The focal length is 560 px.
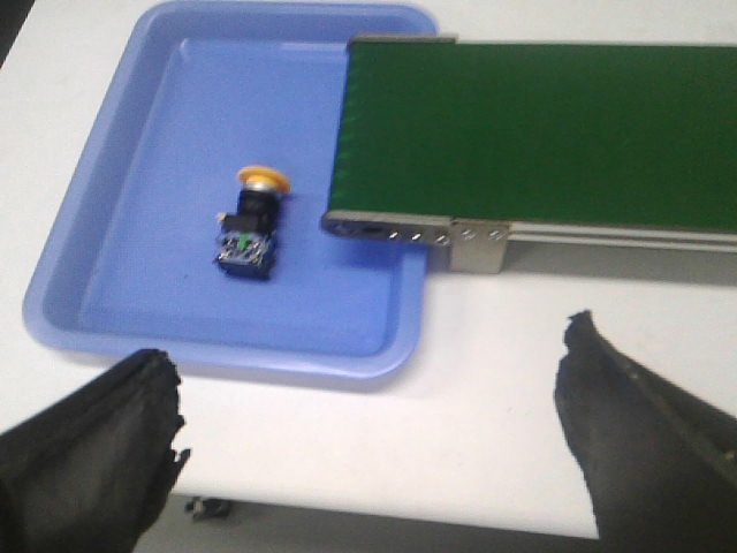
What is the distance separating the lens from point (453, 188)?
0.345 metres

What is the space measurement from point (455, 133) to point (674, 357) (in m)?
0.195

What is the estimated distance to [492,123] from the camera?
1.201ft

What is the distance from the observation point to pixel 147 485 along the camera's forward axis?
96mm

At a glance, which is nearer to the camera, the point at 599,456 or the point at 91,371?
the point at 599,456

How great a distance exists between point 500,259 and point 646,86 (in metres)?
0.146

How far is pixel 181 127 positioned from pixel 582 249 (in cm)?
32.7

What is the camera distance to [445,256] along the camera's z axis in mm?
397

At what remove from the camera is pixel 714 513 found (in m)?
0.068

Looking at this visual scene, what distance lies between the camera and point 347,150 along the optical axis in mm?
365

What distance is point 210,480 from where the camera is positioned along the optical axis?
0.340 metres

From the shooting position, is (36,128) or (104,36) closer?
(36,128)

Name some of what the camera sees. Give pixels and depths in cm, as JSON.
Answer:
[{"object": "blue tray", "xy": [81, 264], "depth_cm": 40.2}, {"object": "button", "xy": [252, 221], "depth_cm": 38.7}, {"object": "green conveyor belt", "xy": [541, 127], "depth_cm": 36.1}]

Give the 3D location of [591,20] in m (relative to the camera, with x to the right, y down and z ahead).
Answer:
(0.189, -0.196, 0.485)

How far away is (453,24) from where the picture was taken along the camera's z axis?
0.498 metres

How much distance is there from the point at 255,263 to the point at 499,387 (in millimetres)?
176

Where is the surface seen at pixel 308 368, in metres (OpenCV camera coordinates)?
(-0.037, 0.071, 0.341)

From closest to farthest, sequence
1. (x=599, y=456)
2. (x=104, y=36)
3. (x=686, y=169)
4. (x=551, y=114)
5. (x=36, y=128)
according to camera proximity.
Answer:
(x=599, y=456) → (x=686, y=169) → (x=551, y=114) → (x=36, y=128) → (x=104, y=36)
